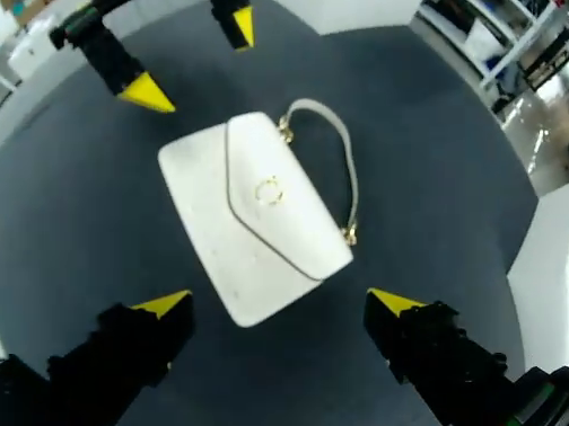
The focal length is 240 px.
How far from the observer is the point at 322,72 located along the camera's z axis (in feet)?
1.114

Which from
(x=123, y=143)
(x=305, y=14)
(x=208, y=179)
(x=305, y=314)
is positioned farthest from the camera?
(x=305, y=14)

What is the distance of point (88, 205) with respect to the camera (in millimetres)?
258

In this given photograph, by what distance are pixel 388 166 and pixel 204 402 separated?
398 millimetres

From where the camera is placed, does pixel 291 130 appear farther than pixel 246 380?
Yes

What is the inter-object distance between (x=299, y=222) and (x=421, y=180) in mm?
214

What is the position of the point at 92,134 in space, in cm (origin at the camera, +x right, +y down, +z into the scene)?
(-31.4, -12.6, 28.2)

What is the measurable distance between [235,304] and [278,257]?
0.189ft

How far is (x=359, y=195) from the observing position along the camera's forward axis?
29.4cm

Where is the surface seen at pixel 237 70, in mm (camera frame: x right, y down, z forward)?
(-73, -227, 327)

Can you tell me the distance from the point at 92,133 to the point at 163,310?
37.7cm

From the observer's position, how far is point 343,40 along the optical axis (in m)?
0.370

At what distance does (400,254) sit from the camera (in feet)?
0.918

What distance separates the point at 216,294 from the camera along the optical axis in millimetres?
252

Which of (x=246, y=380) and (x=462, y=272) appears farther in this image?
(x=462, y=272)

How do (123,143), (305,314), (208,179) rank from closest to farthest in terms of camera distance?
(208,179)
(305,314)
(123,143)

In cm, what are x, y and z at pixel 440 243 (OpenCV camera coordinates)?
(22.3, 4.6, 28.8)

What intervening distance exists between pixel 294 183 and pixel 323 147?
0.342 ft

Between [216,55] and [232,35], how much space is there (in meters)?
0.211

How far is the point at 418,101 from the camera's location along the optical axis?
0.348m

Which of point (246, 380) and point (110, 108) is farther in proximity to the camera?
point (110, 108)

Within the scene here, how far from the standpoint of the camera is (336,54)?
1.167 ft

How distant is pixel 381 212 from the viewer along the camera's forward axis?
291 millimetres
